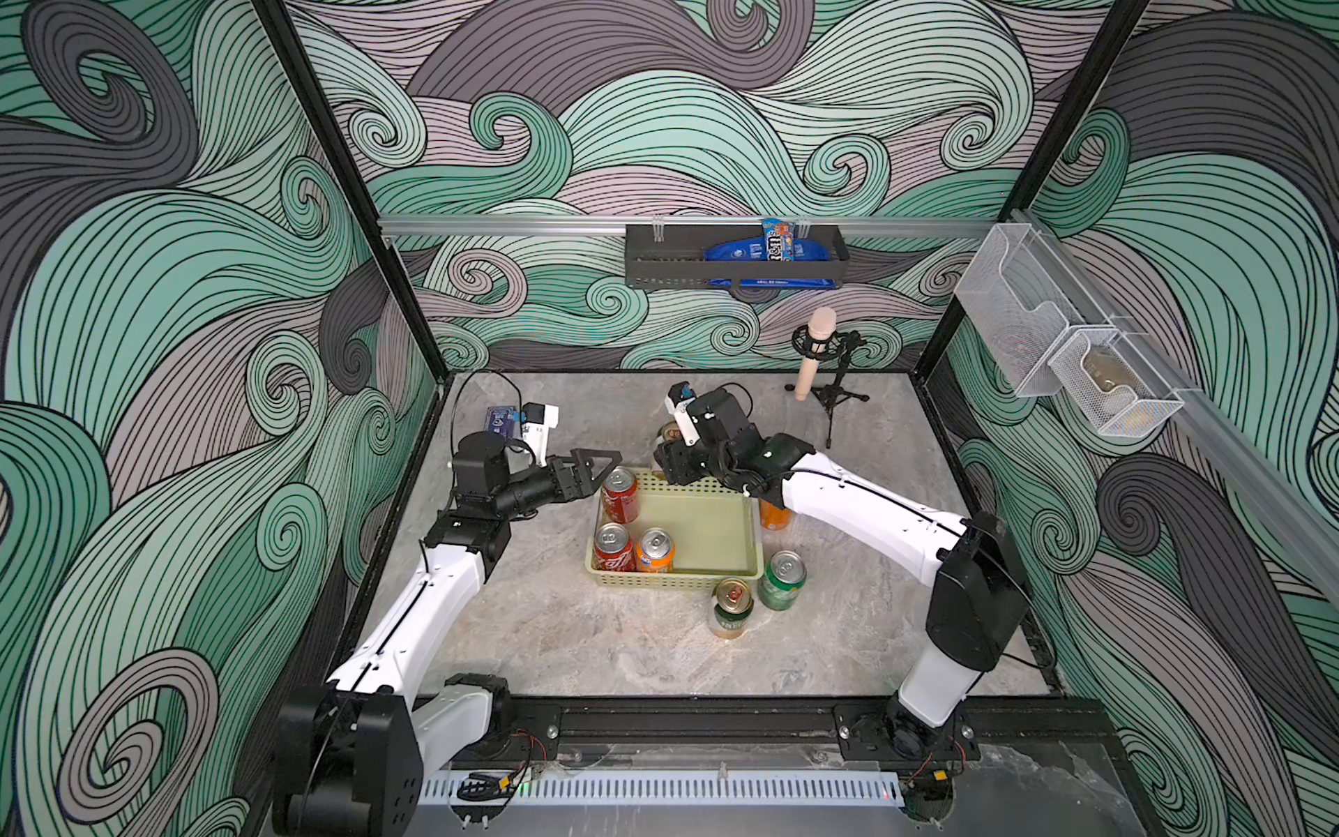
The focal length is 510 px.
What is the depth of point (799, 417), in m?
1.13
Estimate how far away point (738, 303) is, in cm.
115.0
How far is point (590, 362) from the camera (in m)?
1.25
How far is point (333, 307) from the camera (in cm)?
87.8
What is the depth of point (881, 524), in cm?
50.7
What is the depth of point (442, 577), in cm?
52.7
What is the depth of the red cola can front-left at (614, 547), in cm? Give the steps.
True span ≈ 8.2 cm
Endpoints: (614, 522), (614, 572)
Span in the image = 572 - 522 = 50 px
Distance from the camera = focal length · true span / span in the image = 510 · 8.2 / 50 = 83.6 cm
